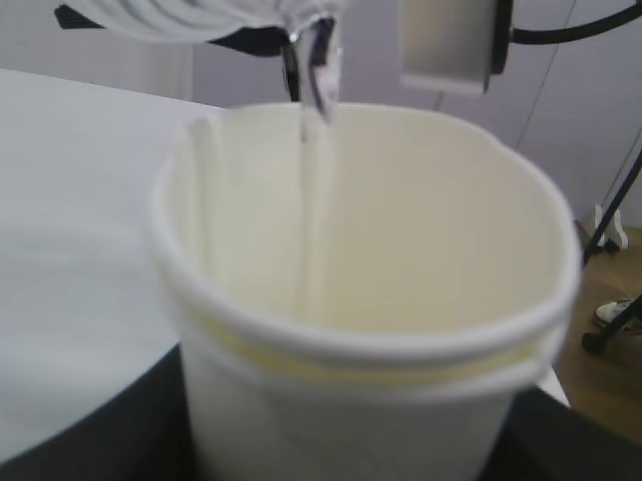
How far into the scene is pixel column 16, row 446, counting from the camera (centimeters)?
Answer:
Approximately 16.6 centimeters.
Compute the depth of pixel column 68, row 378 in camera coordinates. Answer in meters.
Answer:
Approximately 0.194 meters.
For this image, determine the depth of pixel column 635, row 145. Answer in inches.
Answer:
Approximately 73.7 inches.
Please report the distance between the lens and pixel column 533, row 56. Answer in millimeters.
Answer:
Approximately 1688 millimeters.
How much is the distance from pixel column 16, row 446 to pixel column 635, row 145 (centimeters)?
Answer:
Approximately 216.6 centimeters.
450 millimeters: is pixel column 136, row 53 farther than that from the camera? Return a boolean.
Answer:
True
